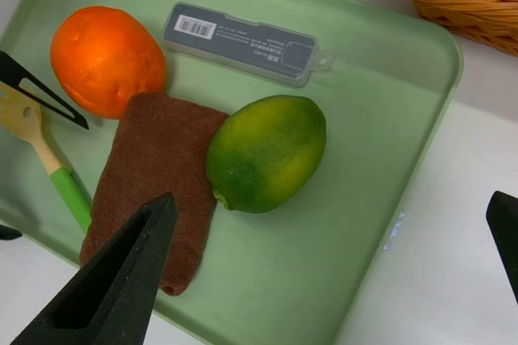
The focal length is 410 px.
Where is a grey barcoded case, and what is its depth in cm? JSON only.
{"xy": [243, 44], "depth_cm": 30.6}
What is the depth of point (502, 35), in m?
0.26
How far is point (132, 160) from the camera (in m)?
0.26
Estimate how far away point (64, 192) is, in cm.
31.9
